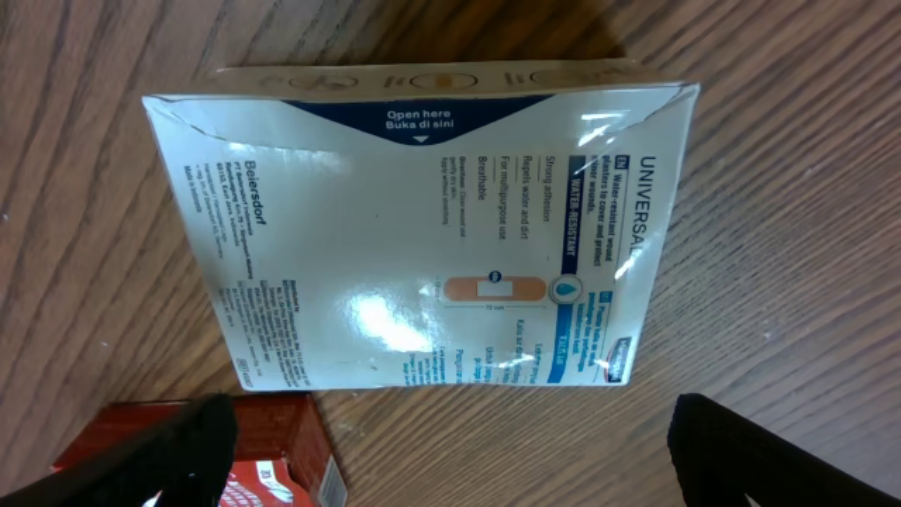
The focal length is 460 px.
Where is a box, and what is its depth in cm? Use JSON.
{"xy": [427, 203], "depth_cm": 9.9}
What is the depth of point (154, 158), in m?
0.131
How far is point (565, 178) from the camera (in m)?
0.096
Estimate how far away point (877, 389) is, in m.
0.183
